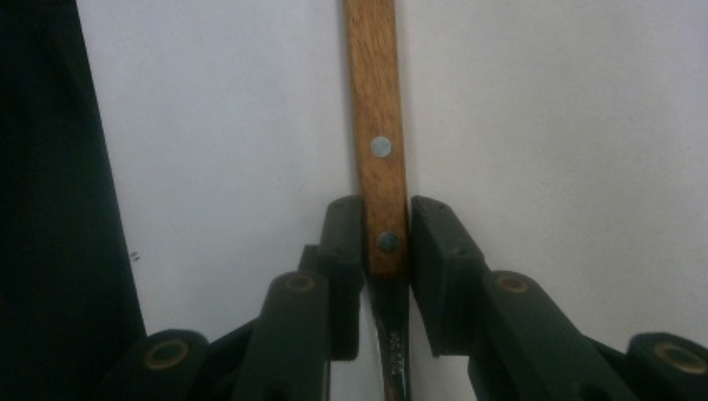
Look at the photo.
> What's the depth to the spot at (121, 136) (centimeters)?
11.9cm
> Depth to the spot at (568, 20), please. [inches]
4.7in
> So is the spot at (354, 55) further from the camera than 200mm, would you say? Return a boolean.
false
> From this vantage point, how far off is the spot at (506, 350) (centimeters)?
5.5cm
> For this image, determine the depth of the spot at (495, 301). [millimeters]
62mm
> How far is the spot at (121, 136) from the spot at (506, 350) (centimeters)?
12.6cm
